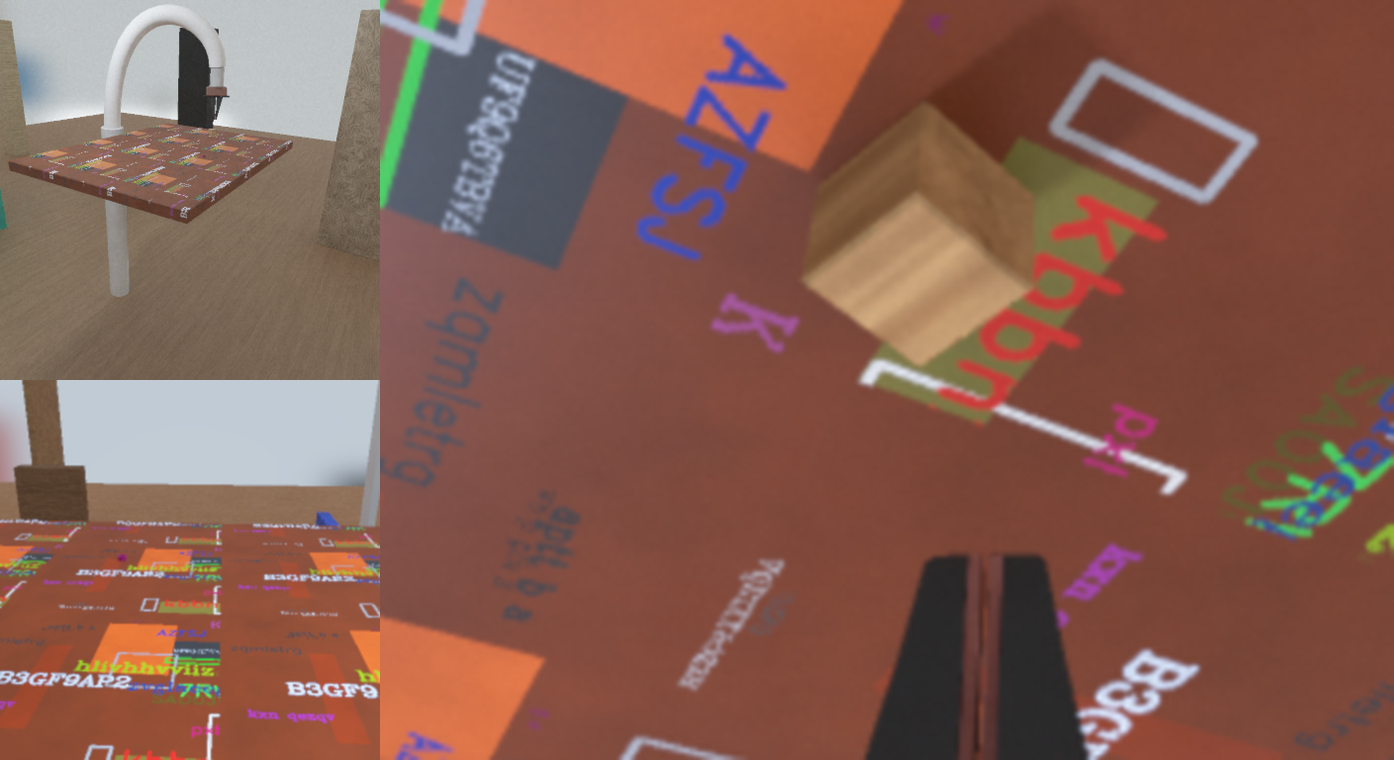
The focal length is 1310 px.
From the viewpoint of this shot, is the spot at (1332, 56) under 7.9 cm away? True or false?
False.
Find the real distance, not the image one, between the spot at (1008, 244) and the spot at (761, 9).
Approx. 4.4 cm.
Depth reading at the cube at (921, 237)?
Approx. 16.9 cm.
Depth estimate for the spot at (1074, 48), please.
Approx. 17.2 cm.
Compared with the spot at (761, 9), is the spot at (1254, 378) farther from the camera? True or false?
True.
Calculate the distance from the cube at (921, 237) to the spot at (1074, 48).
Approx. 3.3 cm.
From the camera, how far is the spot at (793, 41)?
Approx. 17.5 cm.
